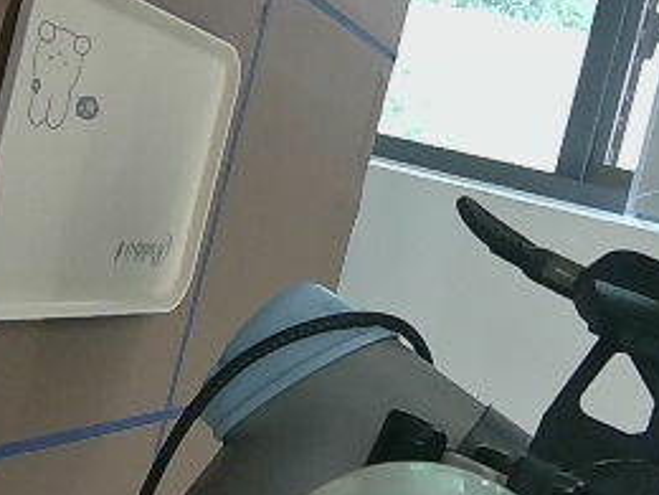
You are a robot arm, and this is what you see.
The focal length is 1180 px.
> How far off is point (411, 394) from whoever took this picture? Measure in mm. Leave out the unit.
452
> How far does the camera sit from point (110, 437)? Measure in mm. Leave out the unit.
938
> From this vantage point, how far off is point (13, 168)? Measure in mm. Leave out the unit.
718
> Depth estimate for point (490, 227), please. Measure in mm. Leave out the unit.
395
